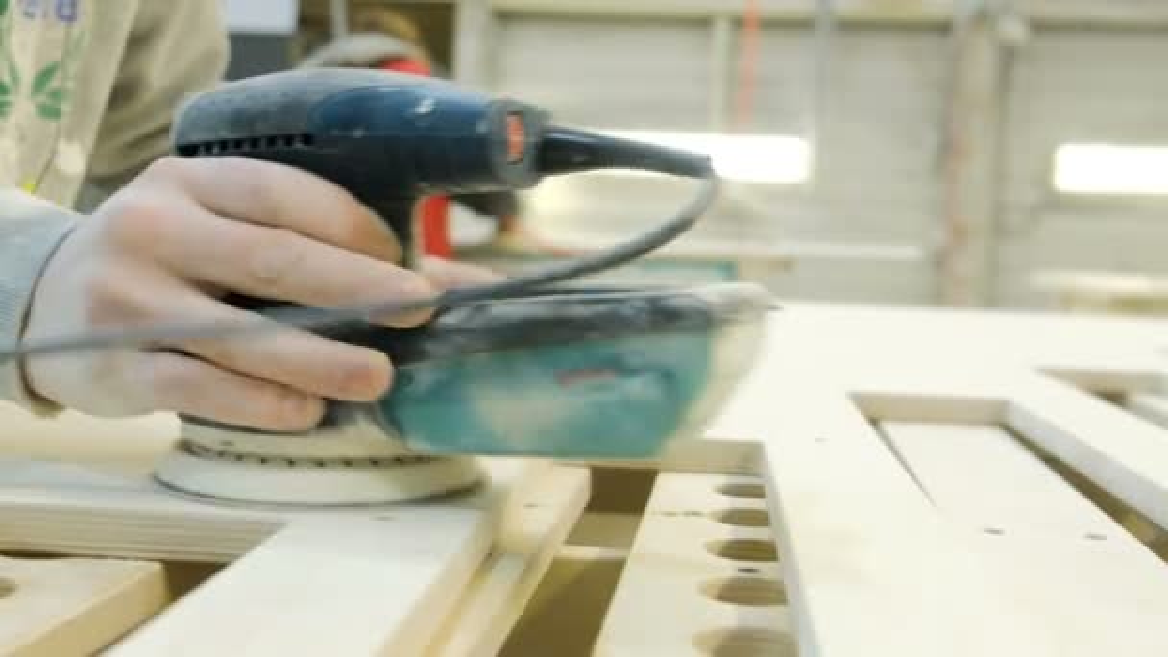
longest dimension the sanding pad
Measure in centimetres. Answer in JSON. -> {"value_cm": 12.3}
